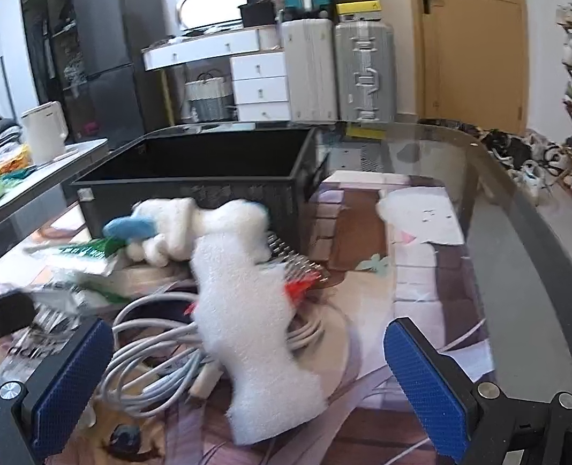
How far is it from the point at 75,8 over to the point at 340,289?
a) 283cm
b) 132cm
a)
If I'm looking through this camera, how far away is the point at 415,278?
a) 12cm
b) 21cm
b)
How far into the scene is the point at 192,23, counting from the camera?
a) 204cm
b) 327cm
a)
